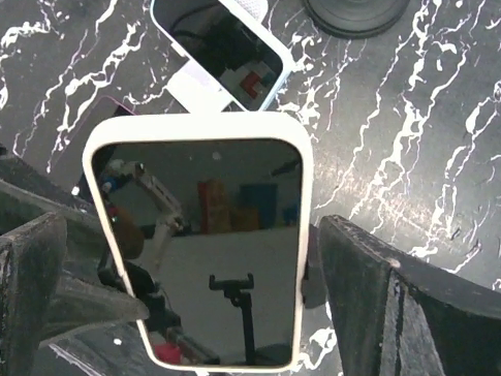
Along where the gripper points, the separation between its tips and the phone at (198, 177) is 0.011 m.
